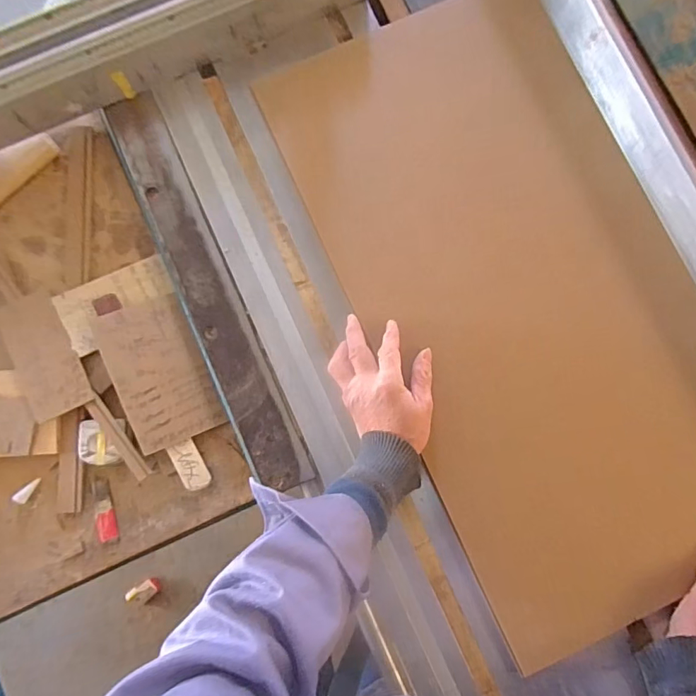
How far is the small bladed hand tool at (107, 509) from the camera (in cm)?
55.7
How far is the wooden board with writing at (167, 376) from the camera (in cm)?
55.8
